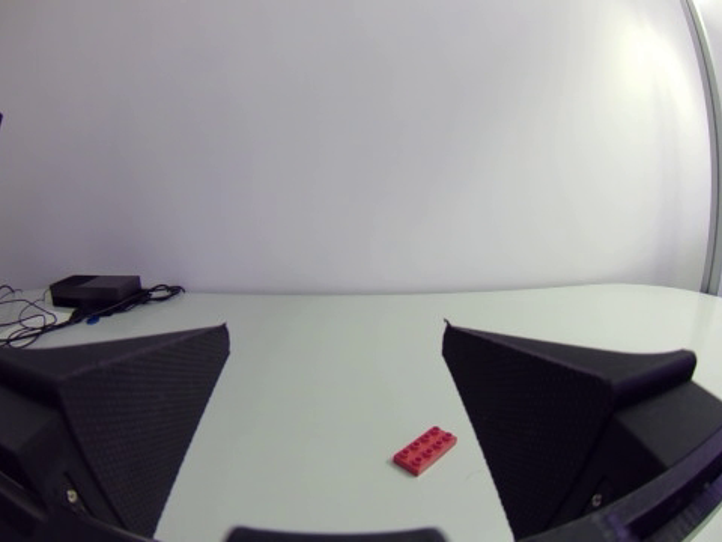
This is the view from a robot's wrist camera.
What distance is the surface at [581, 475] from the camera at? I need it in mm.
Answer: Approx. 47 millimeters
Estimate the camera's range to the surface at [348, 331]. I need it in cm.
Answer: Approx. 59.9 centimeters
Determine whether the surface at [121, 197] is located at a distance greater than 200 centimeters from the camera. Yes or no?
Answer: No
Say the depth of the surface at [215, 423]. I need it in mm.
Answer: Approx. 335 millimeters
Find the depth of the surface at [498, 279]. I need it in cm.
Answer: Approx. 82.5 centimeters
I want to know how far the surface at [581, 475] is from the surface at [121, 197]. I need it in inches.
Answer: Approx. 38.7 inches
